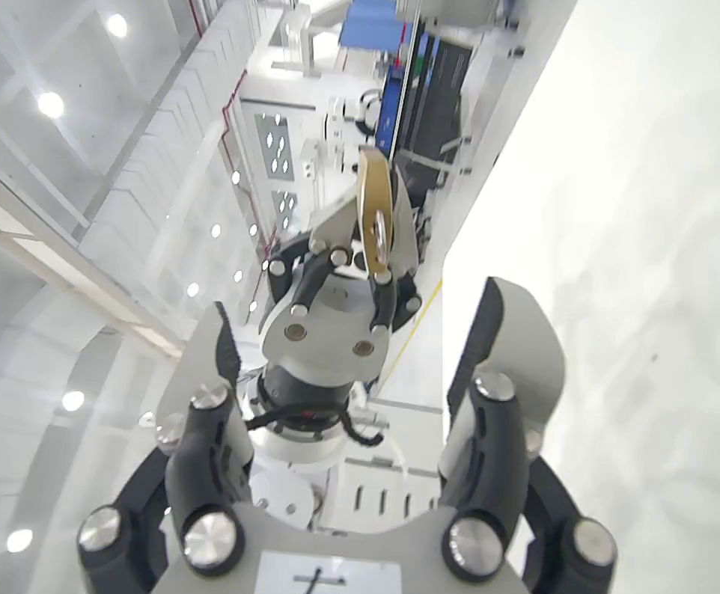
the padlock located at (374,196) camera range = 15.3 centimetres.
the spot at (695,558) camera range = 16.9 centimetres.
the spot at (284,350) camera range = 20.7 centimetres.
